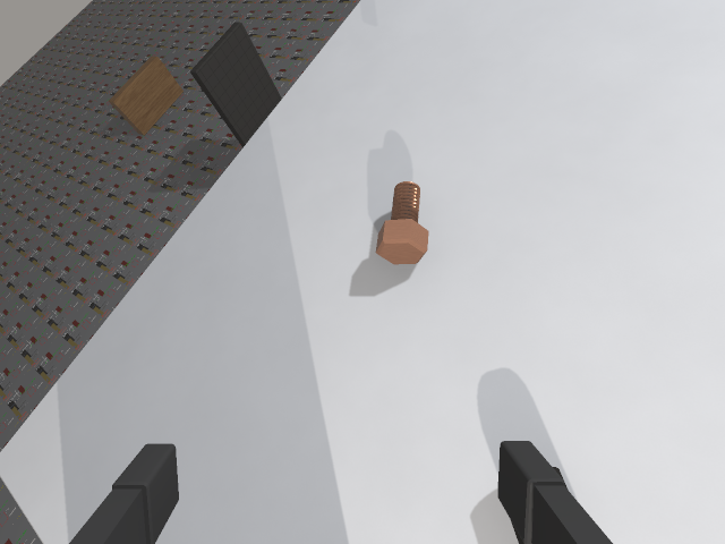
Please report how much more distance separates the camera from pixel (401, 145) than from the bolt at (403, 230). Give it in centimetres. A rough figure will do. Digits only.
8
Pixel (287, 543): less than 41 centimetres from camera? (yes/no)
Yes.
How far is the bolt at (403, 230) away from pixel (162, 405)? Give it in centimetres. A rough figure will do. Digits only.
22
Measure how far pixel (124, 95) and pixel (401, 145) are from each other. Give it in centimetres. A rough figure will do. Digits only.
225
